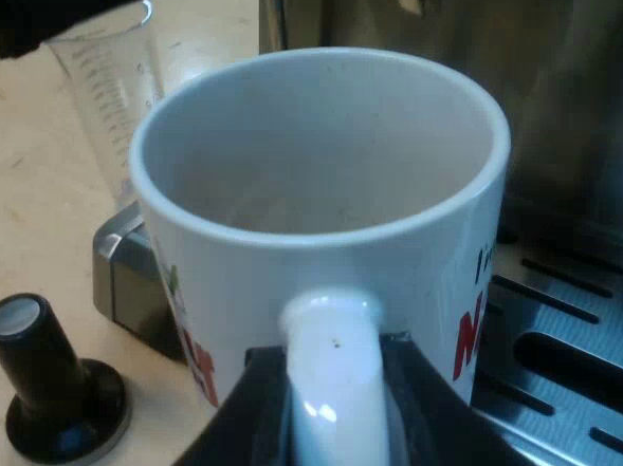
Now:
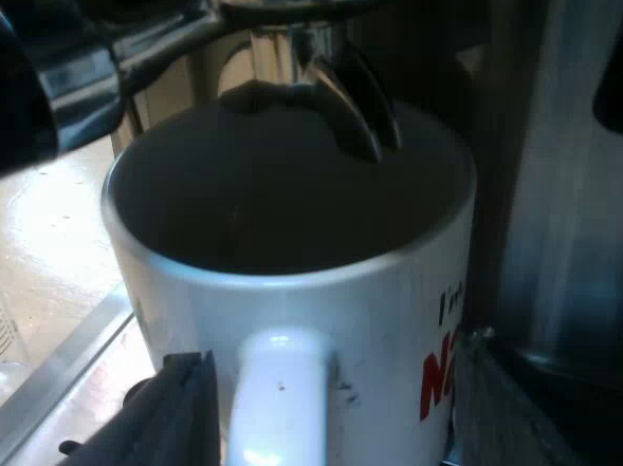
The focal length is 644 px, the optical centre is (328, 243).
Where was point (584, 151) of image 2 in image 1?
[578, 35]
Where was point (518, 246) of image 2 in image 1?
[530, 109]
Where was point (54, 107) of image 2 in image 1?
out of view
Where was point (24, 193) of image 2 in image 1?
[180, 66]
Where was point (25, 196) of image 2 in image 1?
[181, 67]
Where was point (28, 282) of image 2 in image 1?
hidden
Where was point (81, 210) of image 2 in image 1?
hidden
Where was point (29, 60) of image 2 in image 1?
out of view
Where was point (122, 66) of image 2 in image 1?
out of view
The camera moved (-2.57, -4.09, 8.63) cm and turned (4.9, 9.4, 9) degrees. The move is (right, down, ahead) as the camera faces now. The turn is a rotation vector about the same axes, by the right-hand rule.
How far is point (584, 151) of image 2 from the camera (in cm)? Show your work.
In image 1: (578, 35)
Lens distortion: small
Without the rotation = (578, 35) rotated by (-4.9, -9.4, -9) degrees = (430, 76)
Parallax in x = 430 - 584 = -154 px
Pixels from centre = 430 - 328 = 102 px
Depth = (focal length × move right - pixels from centre × move ahead) / parallax = (644 × (-2.57) - 102 × 8.63) / (-154) = (-1655.08 - 880.26) / (-154) = -2535.34 / (-154) = 16.5 cm
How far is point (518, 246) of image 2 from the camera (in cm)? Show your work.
In image 1: (530, 109)
Lens distortion: small
Without the rotation = (530, 109) rotated by (-4.9, -9.4, -9) degrees = (399, 149)
Parallax in x = 399 - 518 = -119 px
Pixels from centre = 399 - 328 = 71 px
Depth = (focal length × move right - pixels from centre × move ahead) / parallax = (644 × (-2.57) - 71 × 8.63) / (-119) = (-1655.08 - 612.73) / (-119) = -2267.81 / (-119) = 19.1 cm
